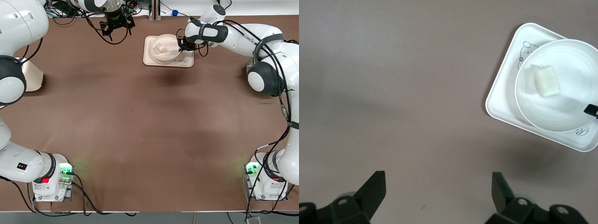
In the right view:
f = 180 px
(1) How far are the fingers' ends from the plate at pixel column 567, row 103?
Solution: about 40.4 cm
